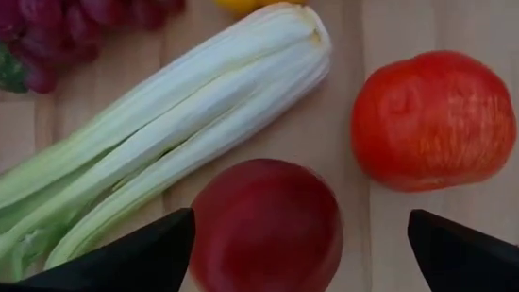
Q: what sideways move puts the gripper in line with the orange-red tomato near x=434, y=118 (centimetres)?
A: right: 5.5 cm
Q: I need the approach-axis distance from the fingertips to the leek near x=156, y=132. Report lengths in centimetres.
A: about 7.1 cm
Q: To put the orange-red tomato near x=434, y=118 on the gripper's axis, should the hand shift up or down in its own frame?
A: up
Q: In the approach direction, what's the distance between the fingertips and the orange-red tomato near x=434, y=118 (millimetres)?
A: about 33 mm
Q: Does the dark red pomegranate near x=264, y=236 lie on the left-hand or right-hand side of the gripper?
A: left
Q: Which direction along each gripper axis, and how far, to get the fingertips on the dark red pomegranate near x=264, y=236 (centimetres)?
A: left: 1.7 cm, then down: 2.1 cm, then forward: 2.6 cm
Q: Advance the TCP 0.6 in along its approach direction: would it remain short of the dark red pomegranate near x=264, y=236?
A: yes
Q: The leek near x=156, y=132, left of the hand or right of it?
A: left
